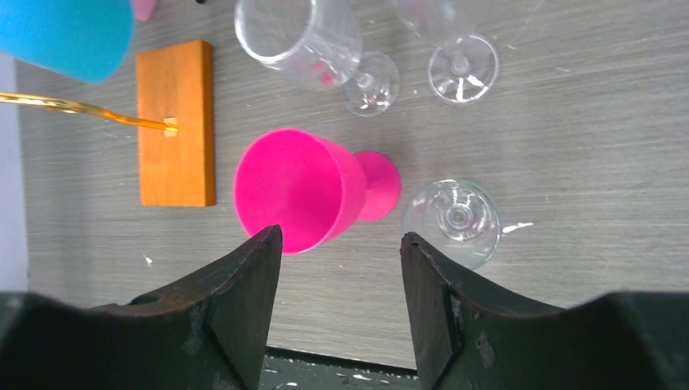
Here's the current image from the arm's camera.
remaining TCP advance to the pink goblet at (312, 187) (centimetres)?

Approx. 11.3 centimetres.

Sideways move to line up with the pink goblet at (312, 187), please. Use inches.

I'd say 1.0 inches to the left.

